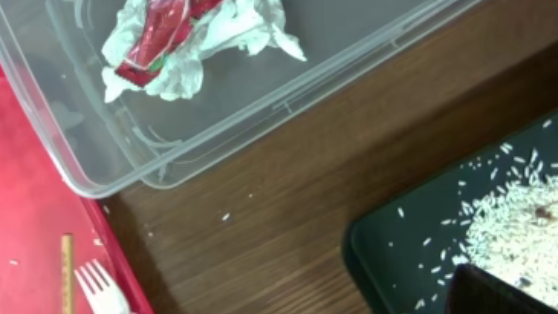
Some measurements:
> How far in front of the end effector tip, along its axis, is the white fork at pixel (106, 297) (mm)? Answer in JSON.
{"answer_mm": 193}
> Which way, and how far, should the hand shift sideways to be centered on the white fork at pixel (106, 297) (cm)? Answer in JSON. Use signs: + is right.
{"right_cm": -7.4}
